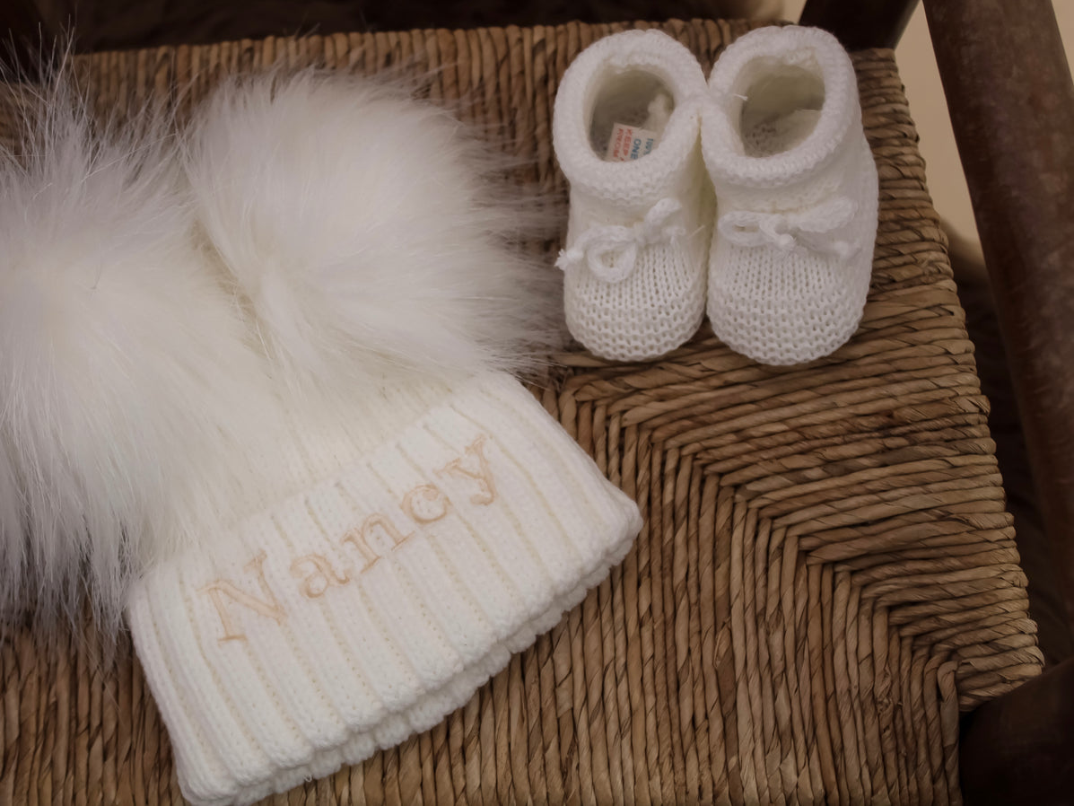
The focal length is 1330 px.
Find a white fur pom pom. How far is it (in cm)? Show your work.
Location: (51, 369)
Opposite edges: (36, 610), (66, 89)
Apparent span = sqrt((66 - 36)**2 + (610 - 89)**2) = 522 px
Real span ~ 13.0 cm
Distance from the camera = focal length * real span / apparent span = 1330 * 13.0 / 522 = 33.1 cm
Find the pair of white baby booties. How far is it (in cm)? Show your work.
Location: (716, 195)
Opposite edges: (659, 31), (771, 363)
Apparent span = sqrt((771 - 659)**2 + (363 - 31)**2) = 350 px
Real span ~ 9.0 cm
Distance from the camera = focal length * real span / apparent span = 1330 * 9.0 / 350 = 34.2 cm
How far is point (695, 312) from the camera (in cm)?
35.1
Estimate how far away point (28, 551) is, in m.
0.340
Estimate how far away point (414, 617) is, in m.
0.322
